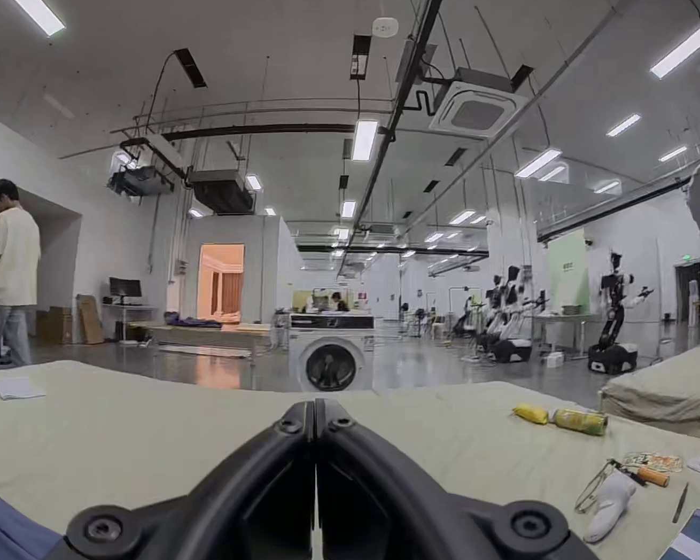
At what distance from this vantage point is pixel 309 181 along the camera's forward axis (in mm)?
9362

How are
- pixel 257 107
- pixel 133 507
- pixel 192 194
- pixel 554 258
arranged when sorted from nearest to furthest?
pixel 133 507, pixel 554 258, pixel 257 107, pixel 192 194

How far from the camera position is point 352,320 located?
208.2 centimetres

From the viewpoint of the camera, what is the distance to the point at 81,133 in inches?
211.27

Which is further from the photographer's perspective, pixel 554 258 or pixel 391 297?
pixel 391 297

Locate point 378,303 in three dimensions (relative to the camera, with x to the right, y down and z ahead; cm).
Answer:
(78.6, 64.7, 844.0)

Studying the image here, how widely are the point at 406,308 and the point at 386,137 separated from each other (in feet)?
16.66

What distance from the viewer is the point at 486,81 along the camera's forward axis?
291.8 centimetres

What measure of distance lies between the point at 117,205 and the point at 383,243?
23.373ft

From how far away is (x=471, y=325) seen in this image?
27.004ft

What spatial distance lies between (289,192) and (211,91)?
14.462 ft

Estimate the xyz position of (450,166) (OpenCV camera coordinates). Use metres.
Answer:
(3.193, -3.494, 8.819)

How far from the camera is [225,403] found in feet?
2.87

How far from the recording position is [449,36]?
3.94 metres

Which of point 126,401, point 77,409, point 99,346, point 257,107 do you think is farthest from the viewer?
point 257,107

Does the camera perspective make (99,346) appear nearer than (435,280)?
Yes

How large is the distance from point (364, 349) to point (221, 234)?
6.00 metres

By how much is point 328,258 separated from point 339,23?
6.04m

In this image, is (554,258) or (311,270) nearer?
(554,258)

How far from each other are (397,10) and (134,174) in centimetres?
581.0

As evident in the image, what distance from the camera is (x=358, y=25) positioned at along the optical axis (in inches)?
151.41

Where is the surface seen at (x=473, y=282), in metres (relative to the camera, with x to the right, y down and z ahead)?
(3.728, 0.102, 8.758)

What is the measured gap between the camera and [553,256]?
5.06 meters
